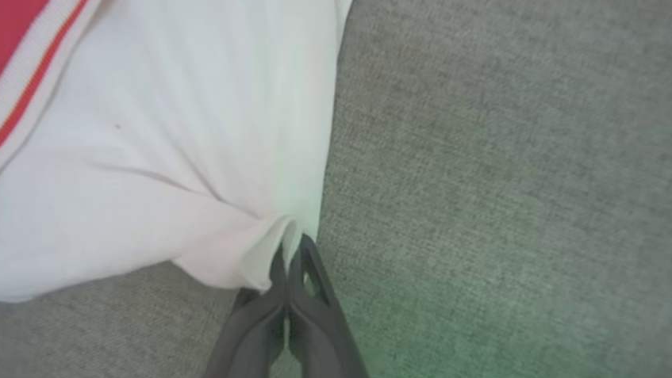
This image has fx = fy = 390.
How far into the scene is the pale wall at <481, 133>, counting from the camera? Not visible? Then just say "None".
None
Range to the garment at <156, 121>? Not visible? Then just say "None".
10 cm
